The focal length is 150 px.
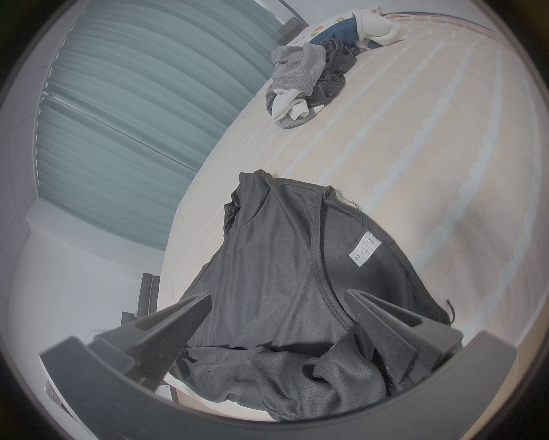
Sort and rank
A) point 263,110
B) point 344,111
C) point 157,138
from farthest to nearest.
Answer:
1. point 157,138
2. point 263,110
3. point 344,111

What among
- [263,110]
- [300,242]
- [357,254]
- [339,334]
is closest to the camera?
[339,334]

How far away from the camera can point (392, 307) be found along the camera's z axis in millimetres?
57

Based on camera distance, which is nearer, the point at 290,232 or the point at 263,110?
the point at 290,232

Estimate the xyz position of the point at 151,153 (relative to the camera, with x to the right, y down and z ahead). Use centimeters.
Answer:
(-129.1, -69.8, 120.4)

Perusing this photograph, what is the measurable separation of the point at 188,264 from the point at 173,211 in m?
1.685

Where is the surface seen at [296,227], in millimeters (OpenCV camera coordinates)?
(28, 9, 188)

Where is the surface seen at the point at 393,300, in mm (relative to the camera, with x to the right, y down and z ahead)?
(97, 66, 92)

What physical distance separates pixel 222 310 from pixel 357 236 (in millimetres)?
259

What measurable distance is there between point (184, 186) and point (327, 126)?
1.816 metres

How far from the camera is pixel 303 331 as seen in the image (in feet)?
0.435

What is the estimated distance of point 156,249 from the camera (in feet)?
6.972

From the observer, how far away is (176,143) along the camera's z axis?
124.6cm

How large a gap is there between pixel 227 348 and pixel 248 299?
103 millimetres

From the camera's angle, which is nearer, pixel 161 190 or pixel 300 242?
pixel 300 242

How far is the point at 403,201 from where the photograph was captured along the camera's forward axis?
11.7cm

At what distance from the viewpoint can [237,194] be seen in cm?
36.4

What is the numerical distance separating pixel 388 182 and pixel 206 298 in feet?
0.642

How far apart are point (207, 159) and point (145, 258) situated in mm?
1989

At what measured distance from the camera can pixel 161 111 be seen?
38.63 inches

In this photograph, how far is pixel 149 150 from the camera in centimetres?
117.2

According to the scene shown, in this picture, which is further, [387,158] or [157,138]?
[157,138]

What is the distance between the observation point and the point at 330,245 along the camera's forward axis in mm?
159
